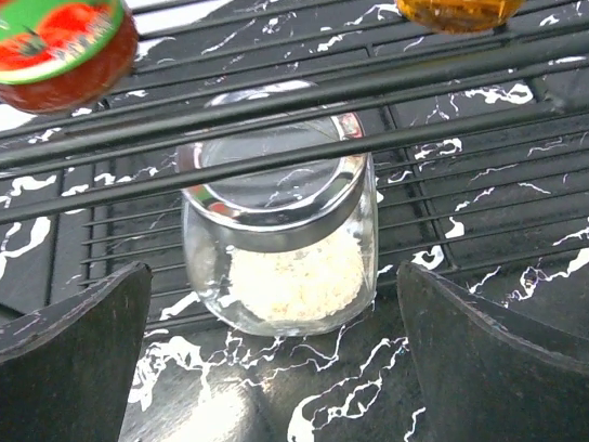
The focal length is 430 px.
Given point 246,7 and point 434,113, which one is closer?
point 434,113

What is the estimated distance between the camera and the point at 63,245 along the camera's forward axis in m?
0.278

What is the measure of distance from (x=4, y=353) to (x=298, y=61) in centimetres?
31.1

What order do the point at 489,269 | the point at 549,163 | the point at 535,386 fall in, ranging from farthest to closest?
the point at 549,163 > the point at 489,269 > the point at 535,386

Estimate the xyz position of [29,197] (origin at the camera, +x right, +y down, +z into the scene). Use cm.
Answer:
(-19.2, -1.7, 30.0)

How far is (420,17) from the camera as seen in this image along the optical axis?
13.9cm

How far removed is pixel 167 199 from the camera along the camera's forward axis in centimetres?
28.7

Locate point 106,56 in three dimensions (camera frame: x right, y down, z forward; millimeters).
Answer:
(-58, -51, 129)

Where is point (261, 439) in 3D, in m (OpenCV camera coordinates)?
(-0.017, 0.112, 0.215)

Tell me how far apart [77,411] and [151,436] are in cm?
14.9

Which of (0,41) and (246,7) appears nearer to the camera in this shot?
(0,41)

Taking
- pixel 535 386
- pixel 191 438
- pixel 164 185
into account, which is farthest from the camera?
pixel 191 438

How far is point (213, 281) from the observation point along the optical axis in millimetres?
167

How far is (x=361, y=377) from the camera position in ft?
0.740

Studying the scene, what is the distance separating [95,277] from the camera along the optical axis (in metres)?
0.265

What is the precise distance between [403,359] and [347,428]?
0.152ft

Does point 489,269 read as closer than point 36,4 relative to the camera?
No

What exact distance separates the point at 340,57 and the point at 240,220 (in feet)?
0.780

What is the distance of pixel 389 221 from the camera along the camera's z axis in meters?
0.267

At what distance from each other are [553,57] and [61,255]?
11.19 inches

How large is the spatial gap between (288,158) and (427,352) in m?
0.068

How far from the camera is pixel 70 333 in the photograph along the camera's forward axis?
3.52 inches

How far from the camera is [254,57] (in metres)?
0.347
